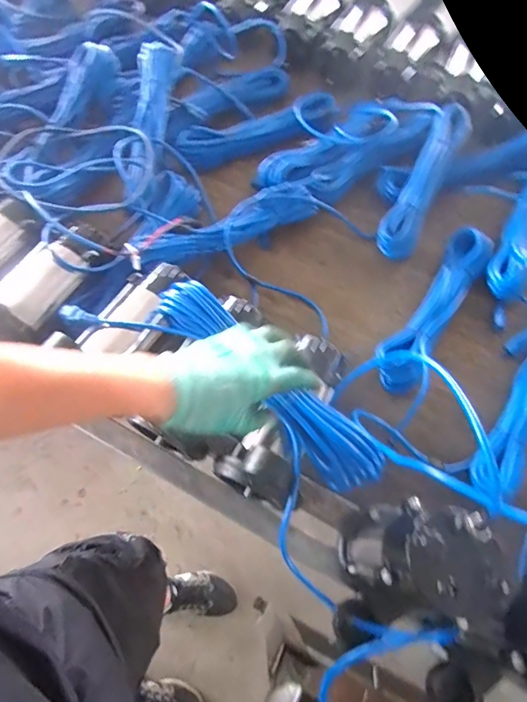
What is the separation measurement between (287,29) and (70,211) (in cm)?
64.8

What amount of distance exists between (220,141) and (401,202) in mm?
365

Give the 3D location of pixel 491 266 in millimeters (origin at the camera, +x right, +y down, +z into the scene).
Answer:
(390, -144, 714)

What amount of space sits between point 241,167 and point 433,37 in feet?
1.753

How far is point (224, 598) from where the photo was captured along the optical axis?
3.824 feet

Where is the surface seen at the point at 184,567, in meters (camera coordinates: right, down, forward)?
(-0.233, 0.641, 1.237)

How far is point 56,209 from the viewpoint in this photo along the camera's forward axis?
693 millimetres

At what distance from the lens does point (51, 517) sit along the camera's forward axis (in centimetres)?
126.0

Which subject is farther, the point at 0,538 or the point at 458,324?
the point at 0,538

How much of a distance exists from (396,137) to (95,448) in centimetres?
120.4

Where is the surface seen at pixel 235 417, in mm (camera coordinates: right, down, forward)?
(-26, 63, 399)

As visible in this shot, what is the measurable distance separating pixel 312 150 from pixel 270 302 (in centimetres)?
32.3

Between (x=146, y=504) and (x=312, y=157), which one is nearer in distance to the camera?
(x=312, y=157)

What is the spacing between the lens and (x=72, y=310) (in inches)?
23.65

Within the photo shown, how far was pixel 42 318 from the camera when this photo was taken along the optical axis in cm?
60.9

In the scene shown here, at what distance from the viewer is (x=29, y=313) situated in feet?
2.006

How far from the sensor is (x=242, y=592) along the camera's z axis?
1.195 metres

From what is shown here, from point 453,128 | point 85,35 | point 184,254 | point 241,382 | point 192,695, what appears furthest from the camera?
point 192,695

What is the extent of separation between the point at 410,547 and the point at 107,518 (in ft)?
3.779

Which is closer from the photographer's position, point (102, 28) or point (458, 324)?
point (458, 324)

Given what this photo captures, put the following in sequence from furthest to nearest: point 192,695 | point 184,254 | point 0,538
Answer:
point 0,538 > point 192,695 > point 184,254

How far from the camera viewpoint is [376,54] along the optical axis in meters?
0.903

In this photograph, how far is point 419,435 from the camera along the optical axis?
2.283ft
